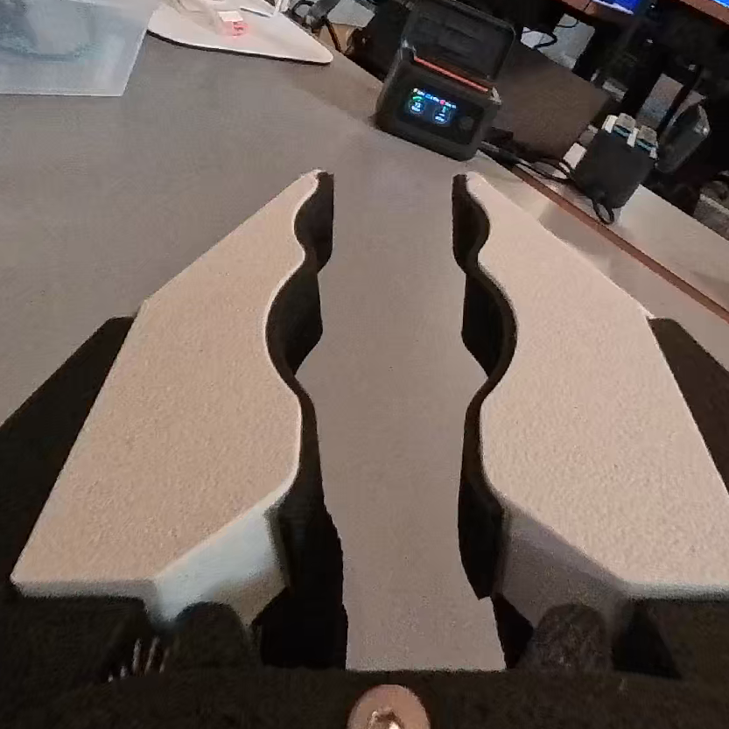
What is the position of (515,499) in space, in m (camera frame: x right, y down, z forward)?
(0.015, 0.013, 0.074)

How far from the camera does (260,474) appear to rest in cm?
7.7

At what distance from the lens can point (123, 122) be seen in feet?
1.10

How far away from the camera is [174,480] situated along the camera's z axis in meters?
0.08

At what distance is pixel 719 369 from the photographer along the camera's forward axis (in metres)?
0.09

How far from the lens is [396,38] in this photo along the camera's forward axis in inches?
25.86

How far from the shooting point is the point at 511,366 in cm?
8.8

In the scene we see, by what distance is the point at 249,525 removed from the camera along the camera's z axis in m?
0.07

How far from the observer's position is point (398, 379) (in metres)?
0.27

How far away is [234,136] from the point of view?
0.37 meters
